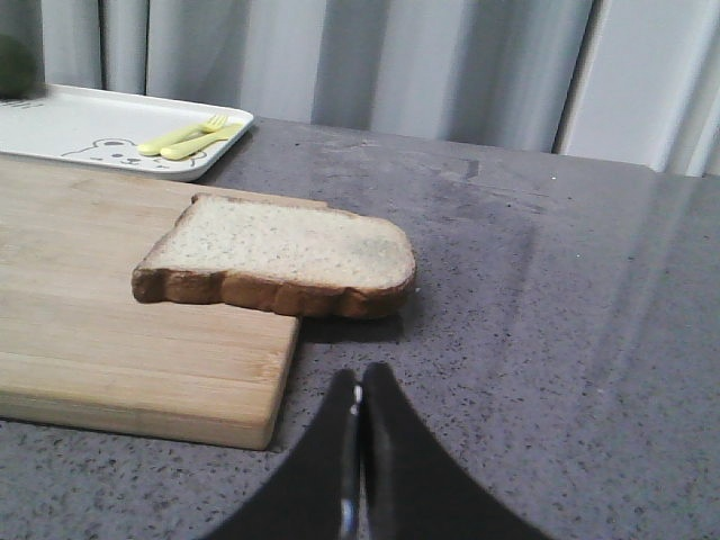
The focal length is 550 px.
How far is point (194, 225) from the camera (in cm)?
31.0
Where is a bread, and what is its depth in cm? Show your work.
Location: (281, 253)
Edges: (154, 246), (415, 270)
Size in the image = sqrt((415 - 154)^2 + (270 - 246)^2) = 262 px
Physical size: about 13.6 cm
Depth = focal length * physical size / size in the image = 550 * 13.6 / 262 = 28.5 cm
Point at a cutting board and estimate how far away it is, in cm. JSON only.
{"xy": [101, 304], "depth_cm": 26.0}
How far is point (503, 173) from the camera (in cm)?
61.9
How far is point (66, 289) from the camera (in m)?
0.268
